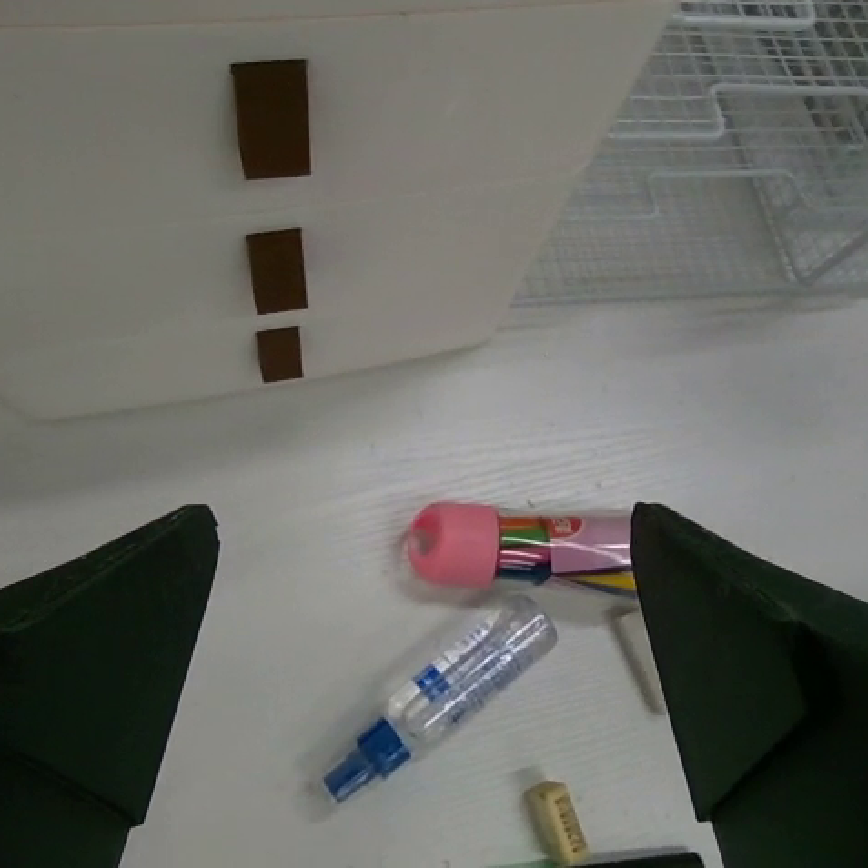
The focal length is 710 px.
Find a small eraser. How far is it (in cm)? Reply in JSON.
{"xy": [628, 623], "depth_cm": 38.0}
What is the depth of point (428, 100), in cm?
21.8
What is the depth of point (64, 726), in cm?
9.0
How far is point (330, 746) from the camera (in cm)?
33.7
